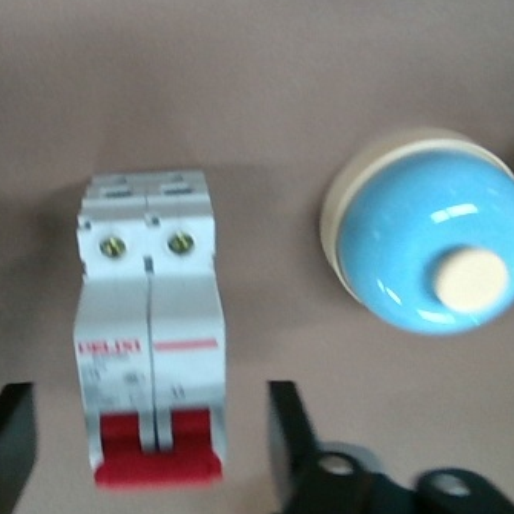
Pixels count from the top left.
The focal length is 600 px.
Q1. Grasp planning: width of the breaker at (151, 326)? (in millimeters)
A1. Roughly 36 mm.

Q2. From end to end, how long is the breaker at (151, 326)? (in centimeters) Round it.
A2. I make the breaker at (151, 326) about 9 cm.

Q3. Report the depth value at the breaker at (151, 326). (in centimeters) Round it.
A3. Around 14 cm.

